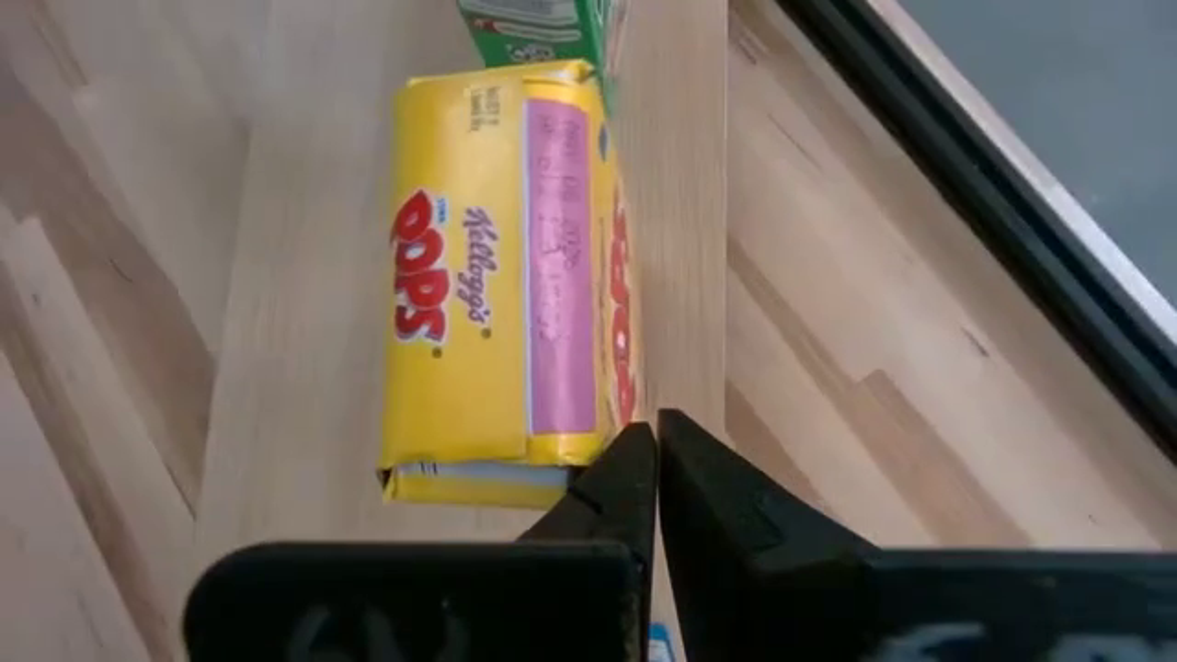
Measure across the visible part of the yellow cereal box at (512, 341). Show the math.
Actual size ≈ 7.6 cm
Edge pixels: (506, 503), (523, 67)
Size in the image = √((523 − 506)² + (503 − 67)²) = 436 px
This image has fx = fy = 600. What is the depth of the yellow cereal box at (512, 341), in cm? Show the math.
Distance from the camera = focal length × actual size / size in the image = 600 × 7.6 / 436 = 10.5 cm
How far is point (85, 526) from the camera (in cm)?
27.4
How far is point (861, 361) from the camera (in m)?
0.252
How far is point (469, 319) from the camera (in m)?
0.099
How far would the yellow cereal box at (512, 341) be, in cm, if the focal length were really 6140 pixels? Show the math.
Distance from the camera = focal length × actual size / size in the image = 6140 × 7.6 / 436 = 107.0 cm
